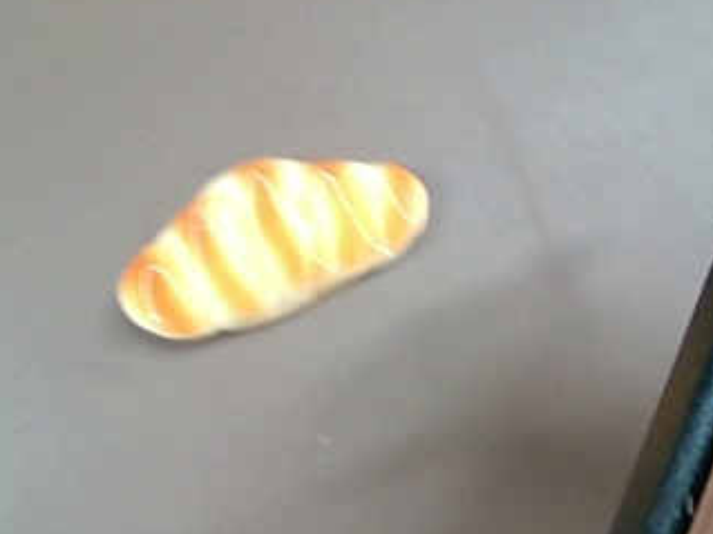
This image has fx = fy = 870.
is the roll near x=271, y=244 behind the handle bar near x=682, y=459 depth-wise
Yes
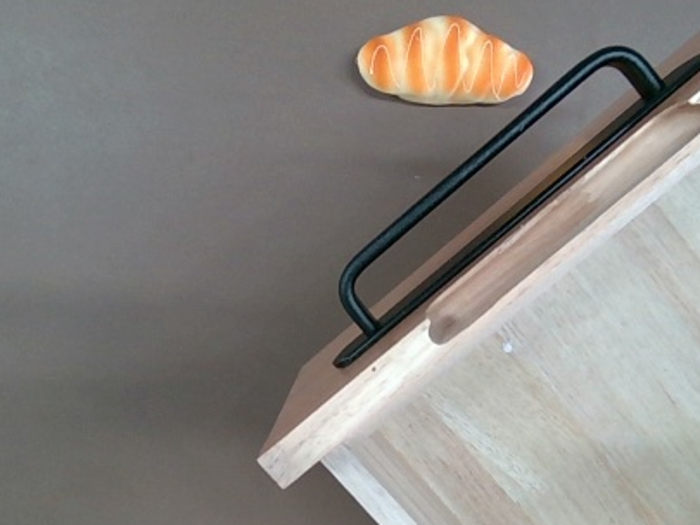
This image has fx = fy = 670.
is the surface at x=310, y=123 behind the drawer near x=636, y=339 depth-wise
Yes
